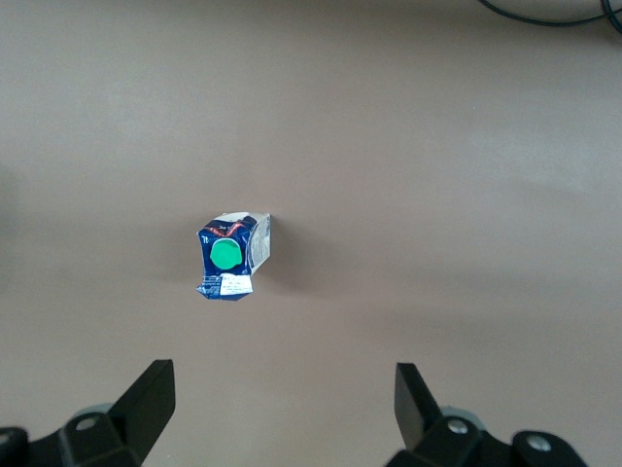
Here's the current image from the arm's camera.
[request] Can you tell how far the milk at pixel (231, 258) is from the camera?
[reply] 403 mm
[request] So how far away from us is the surface at (293, 428) in this picture?
[reply] 656 mm
[request] Less than 1000 mm from the camera: is that where the surface at (514, 62) is? Yes or no?
[reply] yes
[request] What distance is the surface at (22, 351) from the camera at?
[reply] 635 mm
[request] camera to the surface at (9, 231) distance pls
[reply] 603 mm
[request] Please report the distance between the lens and the surface at (72, 55).
[reply] 560 mm
